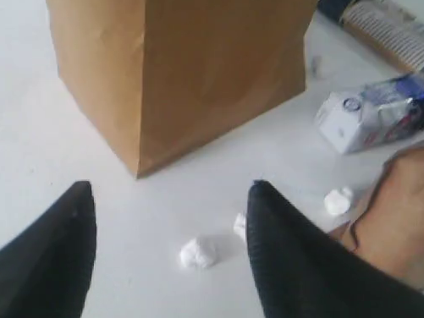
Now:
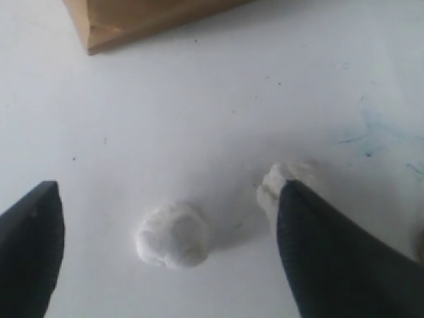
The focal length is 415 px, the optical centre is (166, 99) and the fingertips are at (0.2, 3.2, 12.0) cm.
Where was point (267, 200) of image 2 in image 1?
[239, 229]
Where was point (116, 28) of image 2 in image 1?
[150, 160]
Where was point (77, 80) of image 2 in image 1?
[132, 193]
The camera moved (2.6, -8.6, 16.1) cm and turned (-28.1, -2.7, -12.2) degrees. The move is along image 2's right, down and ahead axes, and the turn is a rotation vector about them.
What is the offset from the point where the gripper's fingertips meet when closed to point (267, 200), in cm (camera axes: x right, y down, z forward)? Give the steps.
Match in image 1: (239, 229)
Lens distortion: small
With the camera's turn undone = (239, 229) rotated by (28.1, 2.7, 12.2) degrees = (250, 37)
Disparity in y = 37 - 200 = -163 px
Pixels from centre = 37 - 99 = -62 px
Depth = (focal length × move down - pixels from centre × move ahead) / disparity = (415 × (-8.6) - (-62) × 16.1) / (-163) = (-3569 - (-998.2)) / (-163) = -2570.8 / (-163) = 15.8 cm
Right of the camera = (x - centre x) × depth / focal length = (267 - 166) × 15.8 / 415 = 3.8 cm
Down from the camera = (y - centre y) × depth / focal length = (200 - 99) × 15.8 / 415 = 3.8 cm
From the fingertips = (right, down, depth) - fingertips = (3.8, 3.8, 15.8) - (0.2, 3.2, 12.0) = (3.6, 0.6, 3.8) cm
Would the fingertips close on that exact spot? no
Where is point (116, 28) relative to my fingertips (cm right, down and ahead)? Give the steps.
Match in image 1: (150, 160)
Lens distortion: small
With the camera's turn undone = (150, 160) rotated by (28.1, 2.7, 12.2) degrees = (179, -51)
Disparity in y = -51 - 28 = -79 px
Pixels from centre = -51 - 99 = -150 px
Depth = (focal length × move down - pixels from centre × move ahead) / disparity = (415 × (-8.6) - (-150) × 16.1) / (-79) = (-3569 - (-2415)) / (-79) = -1154 / (-79) = 14.6 cm
Right of the camera = (x - centre x) × depth / focal length = (116 - 166) × 14.6 / 415 = -1.8 cm
Down from the camera = (y - centre y) × depth / focal length = (28 - 99) × 14.6 / 415 = -2.5 cm
From the fingertips = (right, down, depth) - fingertips = (-1.8, -2.5, 14.6) - (0.2, 3.2, 12.0) = (-2.0, -5.7, 2.6) cm
Would the fingertips close on that exact spot? no
